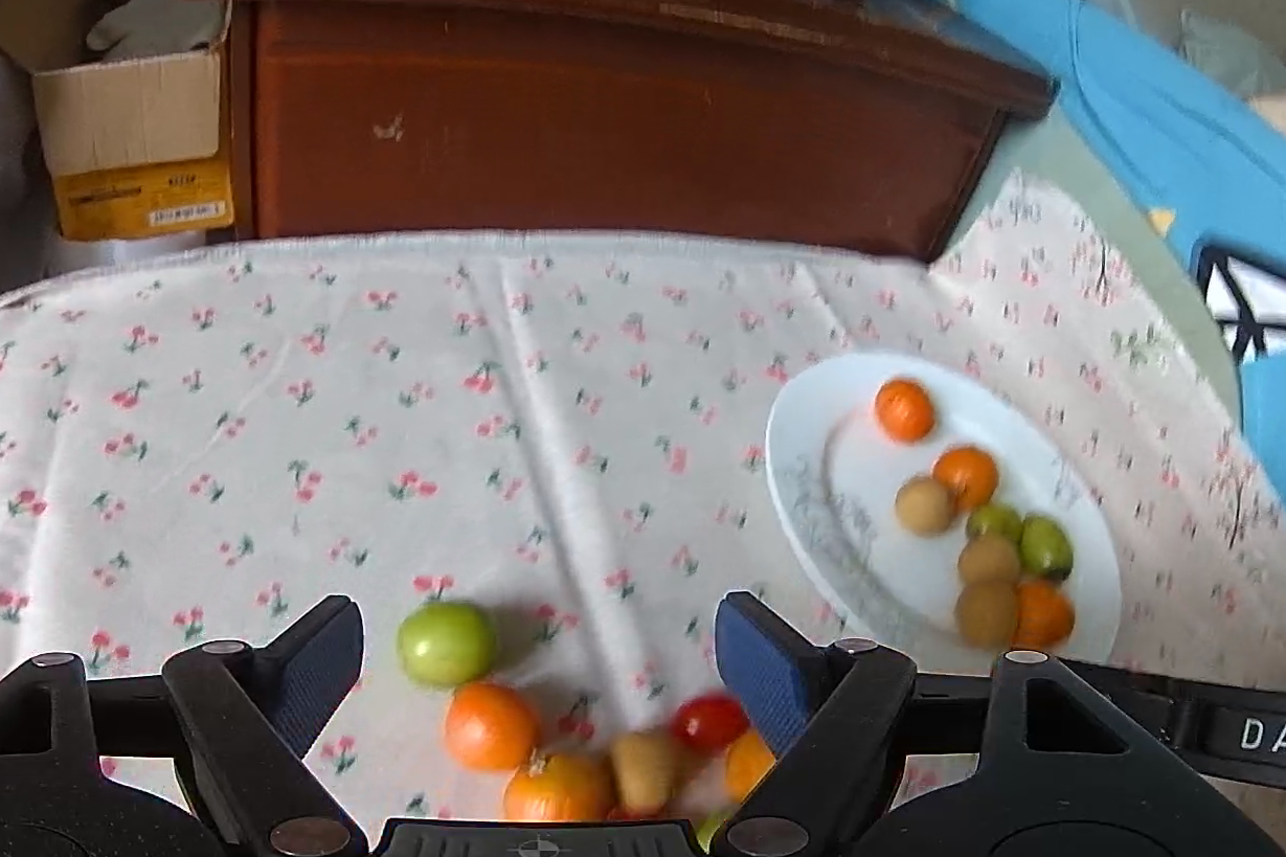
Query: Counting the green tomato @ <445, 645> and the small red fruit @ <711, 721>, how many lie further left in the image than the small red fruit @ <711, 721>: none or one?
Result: one
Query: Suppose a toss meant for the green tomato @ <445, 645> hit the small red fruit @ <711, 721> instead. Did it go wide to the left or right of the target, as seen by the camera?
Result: right
